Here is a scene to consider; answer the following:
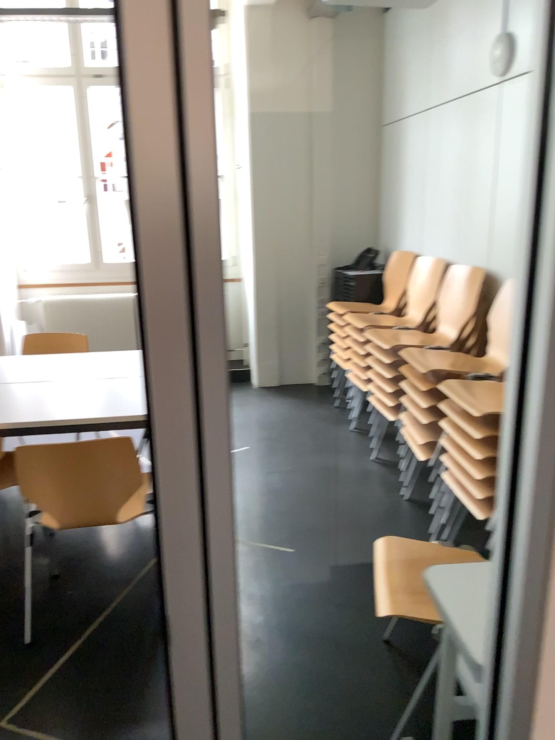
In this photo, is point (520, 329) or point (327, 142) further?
point (327, 142)

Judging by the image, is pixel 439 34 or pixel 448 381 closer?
pixel 448 381

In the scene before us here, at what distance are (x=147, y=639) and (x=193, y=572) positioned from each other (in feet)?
5.85

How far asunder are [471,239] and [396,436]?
1299mm

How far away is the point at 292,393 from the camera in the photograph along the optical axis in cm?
245

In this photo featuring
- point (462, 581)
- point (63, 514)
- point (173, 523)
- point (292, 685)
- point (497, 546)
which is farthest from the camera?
point (63, 514)

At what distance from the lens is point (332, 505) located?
9.12 ft

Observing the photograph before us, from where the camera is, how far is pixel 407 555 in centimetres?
205

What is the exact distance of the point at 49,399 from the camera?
9.30 feet

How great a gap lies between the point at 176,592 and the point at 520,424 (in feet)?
1.64

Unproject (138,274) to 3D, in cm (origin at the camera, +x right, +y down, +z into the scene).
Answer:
(-15, -10, 68)

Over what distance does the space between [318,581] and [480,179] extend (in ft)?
6.96

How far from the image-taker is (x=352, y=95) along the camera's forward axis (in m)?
2.29

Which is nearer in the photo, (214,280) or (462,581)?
(214,280)

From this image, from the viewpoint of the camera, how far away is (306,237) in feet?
7.58

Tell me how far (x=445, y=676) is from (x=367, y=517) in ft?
2.88

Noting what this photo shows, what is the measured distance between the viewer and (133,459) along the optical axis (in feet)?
7.99

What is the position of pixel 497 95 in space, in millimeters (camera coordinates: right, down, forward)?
(1074, -1296, 2990)

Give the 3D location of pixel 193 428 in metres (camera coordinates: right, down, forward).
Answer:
(-0.10, 0.08, 0.74)

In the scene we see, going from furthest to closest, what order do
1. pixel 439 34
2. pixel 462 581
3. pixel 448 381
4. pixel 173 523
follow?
pixel 439 34, pixel 448 381, pixel 462 581, pixel 173 523

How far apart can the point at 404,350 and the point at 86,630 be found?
1.66 meters

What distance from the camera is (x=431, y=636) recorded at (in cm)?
219

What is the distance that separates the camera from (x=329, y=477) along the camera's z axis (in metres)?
2.66
